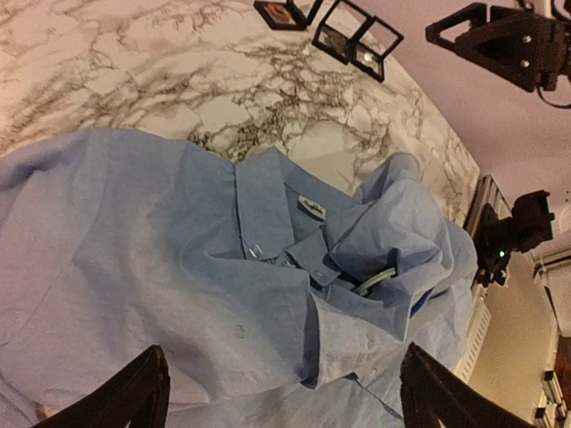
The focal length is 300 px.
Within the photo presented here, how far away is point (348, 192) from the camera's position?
352 mm

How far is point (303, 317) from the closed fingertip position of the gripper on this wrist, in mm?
102

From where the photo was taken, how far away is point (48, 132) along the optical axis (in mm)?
216

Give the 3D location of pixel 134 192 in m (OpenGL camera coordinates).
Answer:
(-0.112, 0.013, -0.210)

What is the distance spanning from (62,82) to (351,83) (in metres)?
0.397

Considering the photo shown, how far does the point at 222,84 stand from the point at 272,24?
0.552 ft

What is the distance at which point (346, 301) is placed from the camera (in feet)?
0.704

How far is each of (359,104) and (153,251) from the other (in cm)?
36.4

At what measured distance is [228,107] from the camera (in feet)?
1.039

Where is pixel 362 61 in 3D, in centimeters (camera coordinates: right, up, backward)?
(14.0, 26.1, -48.2)

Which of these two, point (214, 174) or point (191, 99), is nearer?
point (214, 174)

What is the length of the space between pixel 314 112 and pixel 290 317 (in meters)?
0.268

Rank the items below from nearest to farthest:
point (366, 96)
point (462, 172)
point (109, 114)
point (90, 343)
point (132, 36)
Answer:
point (90, 343) < point (109, 114) < point (132, 36) < point (366, 96) < point (462, 172)

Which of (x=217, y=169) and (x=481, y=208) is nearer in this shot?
(x=217, y=169)

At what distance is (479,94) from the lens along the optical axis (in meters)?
0.536

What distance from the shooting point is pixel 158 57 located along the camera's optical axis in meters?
0.297

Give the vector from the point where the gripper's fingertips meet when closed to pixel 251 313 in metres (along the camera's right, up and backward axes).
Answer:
(-0.022, -0.019, -0.109)

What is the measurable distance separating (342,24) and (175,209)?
1.644 ft

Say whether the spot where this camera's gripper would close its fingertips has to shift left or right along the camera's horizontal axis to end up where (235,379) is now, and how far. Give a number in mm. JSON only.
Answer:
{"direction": "left", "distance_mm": 29}

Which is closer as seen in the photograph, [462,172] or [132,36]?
[132,36]

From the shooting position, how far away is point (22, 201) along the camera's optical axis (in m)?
0.175

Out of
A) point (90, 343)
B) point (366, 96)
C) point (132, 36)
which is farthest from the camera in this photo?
point (366, 96)

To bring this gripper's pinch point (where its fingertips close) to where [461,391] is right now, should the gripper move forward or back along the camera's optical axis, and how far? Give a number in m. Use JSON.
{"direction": "back", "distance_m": 0.032}

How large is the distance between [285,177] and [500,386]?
535mm

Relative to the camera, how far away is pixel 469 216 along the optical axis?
506 mm

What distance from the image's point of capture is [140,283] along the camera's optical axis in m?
0.169

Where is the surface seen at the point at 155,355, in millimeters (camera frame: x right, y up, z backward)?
(-41, -47, -85)
